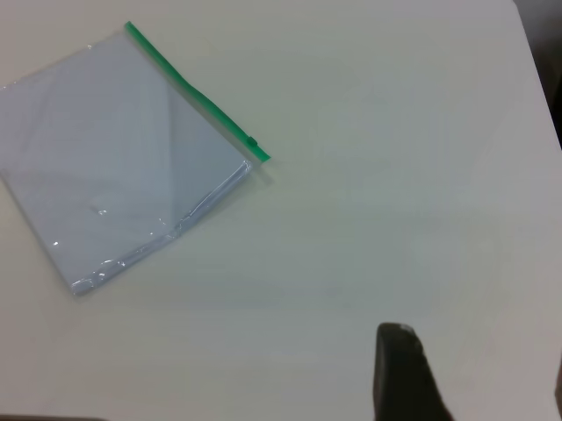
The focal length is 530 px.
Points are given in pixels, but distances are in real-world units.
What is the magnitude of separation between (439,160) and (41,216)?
422mm

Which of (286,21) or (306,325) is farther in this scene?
(286,21)

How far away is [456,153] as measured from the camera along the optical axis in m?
0.579

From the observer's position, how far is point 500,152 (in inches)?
22.73

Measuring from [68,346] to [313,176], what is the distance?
0.291 m

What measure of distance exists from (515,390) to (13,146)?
563 mm

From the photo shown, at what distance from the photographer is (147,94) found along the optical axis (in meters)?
0.636

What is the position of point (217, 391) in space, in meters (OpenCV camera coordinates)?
(-0.051, 0.152, 0.462)

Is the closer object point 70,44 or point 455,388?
point 455,388

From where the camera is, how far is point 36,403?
46.1 centimetres

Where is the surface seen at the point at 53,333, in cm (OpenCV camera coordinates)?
(-20.4, 10.9, 49.4)

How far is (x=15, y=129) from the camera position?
2.021 ft

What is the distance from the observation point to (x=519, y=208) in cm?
54.4

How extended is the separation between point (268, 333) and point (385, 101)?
30.3cm

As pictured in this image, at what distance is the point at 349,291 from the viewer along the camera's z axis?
504 mm

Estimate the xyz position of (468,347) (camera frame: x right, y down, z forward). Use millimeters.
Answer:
(169, 117, 474)

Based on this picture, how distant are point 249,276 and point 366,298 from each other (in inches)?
4.43

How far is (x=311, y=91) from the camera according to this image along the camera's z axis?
2.057ft

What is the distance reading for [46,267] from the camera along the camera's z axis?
0.529 metres

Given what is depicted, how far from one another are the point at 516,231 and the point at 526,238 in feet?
0.034
